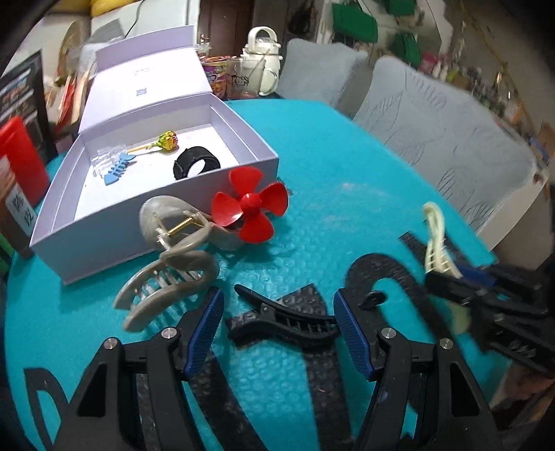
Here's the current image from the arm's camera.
1. Estimate how far from the lens point (196, 356) is. In m, please.
0.067 metres.
2. Find out if point (332, 66) is farther than 0.24 metres from the camera
True or false?
True.
3. How far is point (332, 66) from point (340, 151)? In m, please.
0.538 metres.
